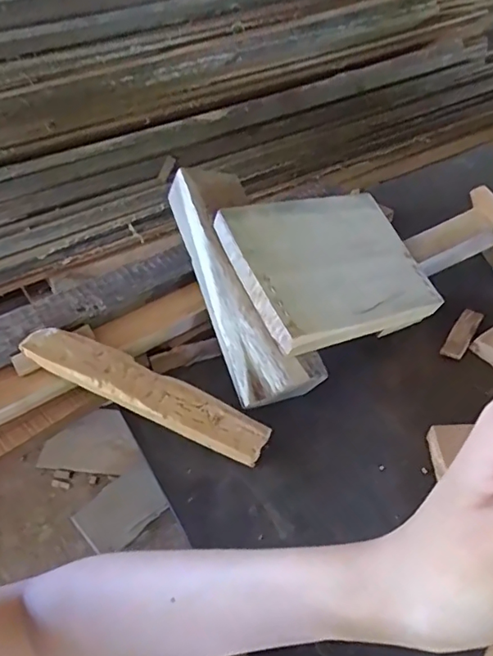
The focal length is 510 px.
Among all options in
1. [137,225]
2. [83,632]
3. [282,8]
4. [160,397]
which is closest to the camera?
[83,632]

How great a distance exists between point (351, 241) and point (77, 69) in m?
1.149

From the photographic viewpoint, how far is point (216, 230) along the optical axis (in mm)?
453

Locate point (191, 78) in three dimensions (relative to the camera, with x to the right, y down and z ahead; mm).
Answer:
(-152, -685, 1399)

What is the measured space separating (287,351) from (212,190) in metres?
0.190

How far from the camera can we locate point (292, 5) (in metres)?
1.522

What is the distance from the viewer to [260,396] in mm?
405

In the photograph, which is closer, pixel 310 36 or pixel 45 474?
pixel 45 474

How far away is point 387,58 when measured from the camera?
1.486 metres

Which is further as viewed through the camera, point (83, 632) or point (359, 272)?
point (359, 272)

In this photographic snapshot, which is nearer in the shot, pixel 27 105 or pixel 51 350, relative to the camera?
pixel 51 350

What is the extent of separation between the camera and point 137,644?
0.870ft

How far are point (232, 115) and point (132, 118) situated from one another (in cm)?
28.1

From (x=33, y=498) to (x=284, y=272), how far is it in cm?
103.7

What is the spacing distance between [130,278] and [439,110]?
5.041 feet

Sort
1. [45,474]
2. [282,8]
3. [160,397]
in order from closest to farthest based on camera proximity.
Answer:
1. [160,397]
2. [45,474]
3. [282,8]

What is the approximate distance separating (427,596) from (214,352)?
330mm

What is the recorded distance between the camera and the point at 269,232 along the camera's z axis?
1.439ft

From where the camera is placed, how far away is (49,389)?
0.419 metres

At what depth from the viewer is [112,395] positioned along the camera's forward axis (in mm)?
402

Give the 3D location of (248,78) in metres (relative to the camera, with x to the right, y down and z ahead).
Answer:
(0.006, -0.701, 1.427)

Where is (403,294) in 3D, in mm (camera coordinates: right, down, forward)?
(140, -30, 454)

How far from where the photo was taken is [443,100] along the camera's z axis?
1650 mm
